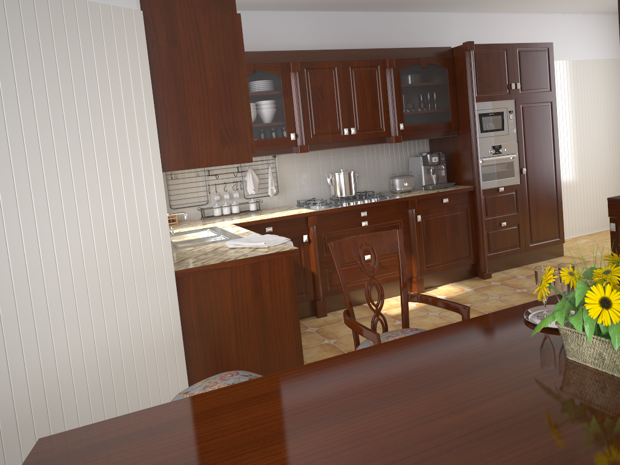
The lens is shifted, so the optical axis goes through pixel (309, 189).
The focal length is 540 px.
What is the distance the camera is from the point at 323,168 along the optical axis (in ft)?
15.4

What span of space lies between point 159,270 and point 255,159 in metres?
2.26

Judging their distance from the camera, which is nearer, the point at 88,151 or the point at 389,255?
the point at 88,151

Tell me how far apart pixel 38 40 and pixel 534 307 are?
6.11ft

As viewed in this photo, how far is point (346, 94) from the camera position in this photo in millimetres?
4248

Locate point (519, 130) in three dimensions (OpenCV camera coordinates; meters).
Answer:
(1.90, -0.54, 4.84)

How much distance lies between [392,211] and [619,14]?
6.69 feet

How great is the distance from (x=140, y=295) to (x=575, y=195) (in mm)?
5265

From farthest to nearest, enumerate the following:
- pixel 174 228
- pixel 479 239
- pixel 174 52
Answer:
pixel 479 239, pixel 174 228, pixel 174 52

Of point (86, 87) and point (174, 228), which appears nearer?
point (86, 87)

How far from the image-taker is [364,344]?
1.96m

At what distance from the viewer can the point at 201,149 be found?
2450 millimetres

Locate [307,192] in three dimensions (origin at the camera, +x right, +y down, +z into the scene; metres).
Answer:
(-0.02, 0.02, 4.65)

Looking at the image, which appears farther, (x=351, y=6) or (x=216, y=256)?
(x=351, y=6)

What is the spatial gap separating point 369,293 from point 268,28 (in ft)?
9.84

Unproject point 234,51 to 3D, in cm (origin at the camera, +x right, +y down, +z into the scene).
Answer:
(-35, -64, 249)

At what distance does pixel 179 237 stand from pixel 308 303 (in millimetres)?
1161

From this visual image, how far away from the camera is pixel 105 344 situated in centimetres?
205

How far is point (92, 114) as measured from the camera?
2037mm

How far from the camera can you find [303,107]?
4.10 meters

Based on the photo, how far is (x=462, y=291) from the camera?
14.3ft

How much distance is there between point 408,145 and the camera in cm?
505

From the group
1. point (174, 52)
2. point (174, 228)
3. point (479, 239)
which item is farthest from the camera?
point (479, 239)
